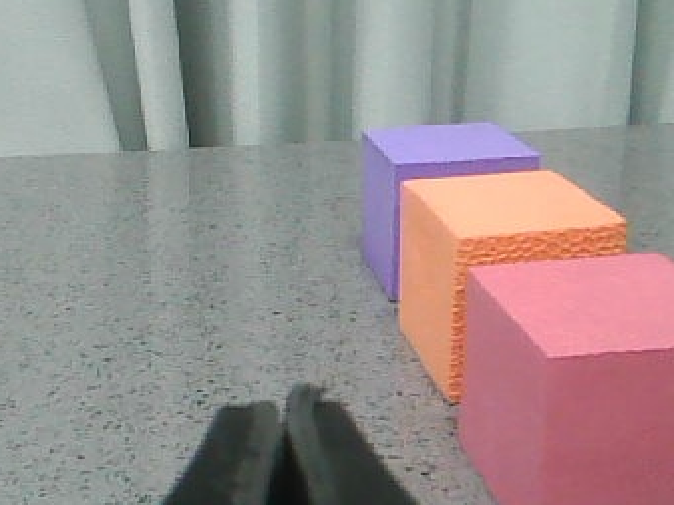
Point [535, 325] lies at roughly 0.250 m from the camera.
Point [44, 366] lies at roughly 0.352 m from the camera.
The range from the camera to point [199, 122] is 0.670 m.
The camera's distance to point [541, 215] is greater than its distance to point [311, 416] by 0.212 m.
A straight line from point [311, 416] to point [541, 215] would be 0.225 m long.
Seen from the camera, point [14, 480] lies at a depth of 0.285 m.
